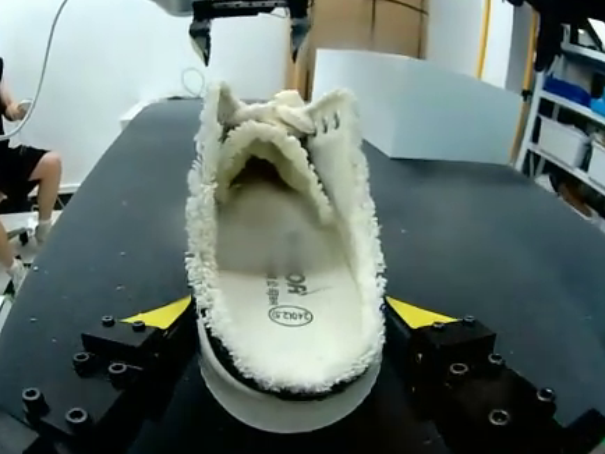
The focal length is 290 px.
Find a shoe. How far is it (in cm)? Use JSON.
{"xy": [287, 261], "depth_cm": 14.0}
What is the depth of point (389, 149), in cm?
38.9
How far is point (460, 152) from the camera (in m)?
0.415
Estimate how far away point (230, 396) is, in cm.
8.1
